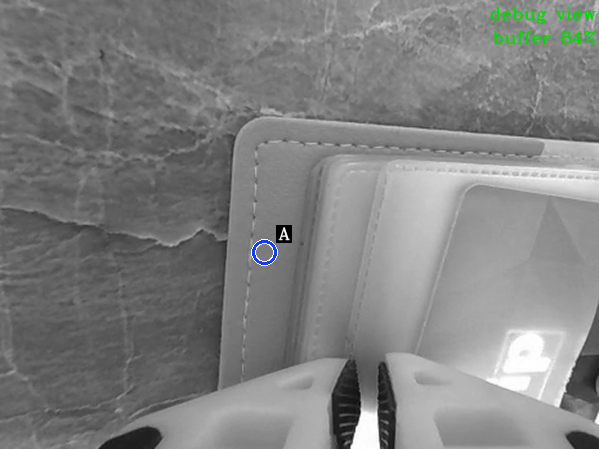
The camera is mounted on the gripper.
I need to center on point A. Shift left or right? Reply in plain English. Left for point A.
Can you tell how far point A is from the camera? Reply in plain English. Looks like 8.6 cm.
